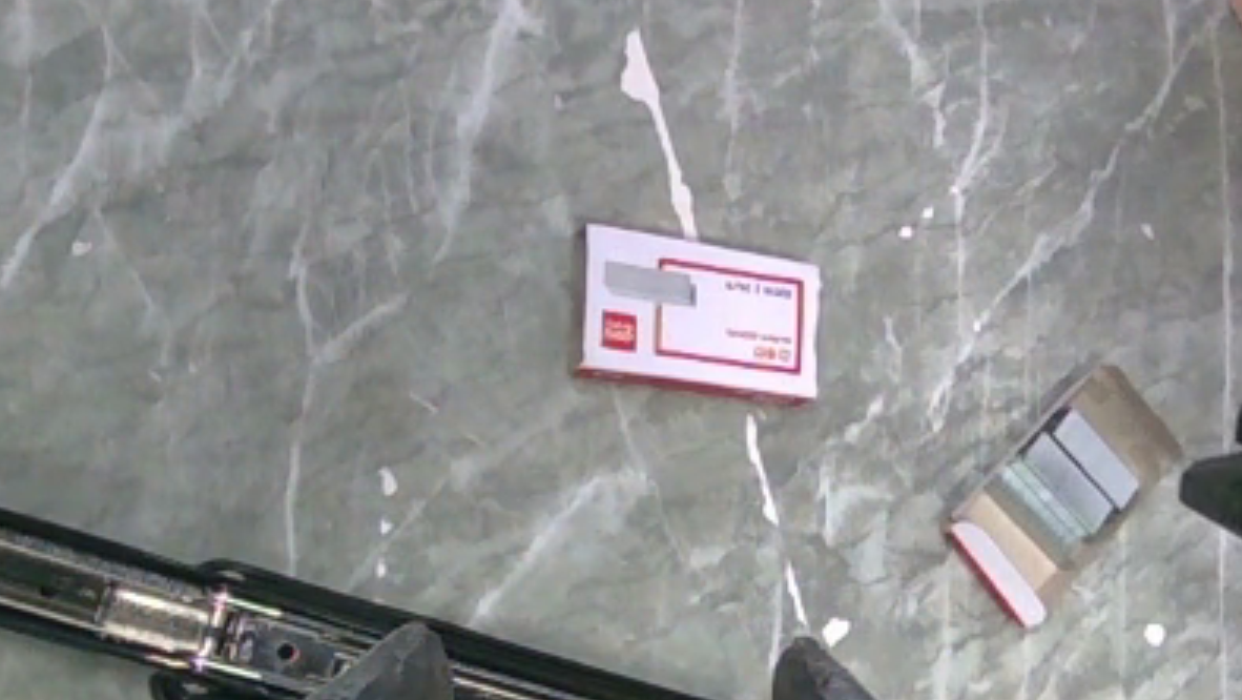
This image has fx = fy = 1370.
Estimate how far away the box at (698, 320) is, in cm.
37.5
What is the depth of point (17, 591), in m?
0.290
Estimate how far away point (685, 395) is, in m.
0.371
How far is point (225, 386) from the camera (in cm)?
32.5
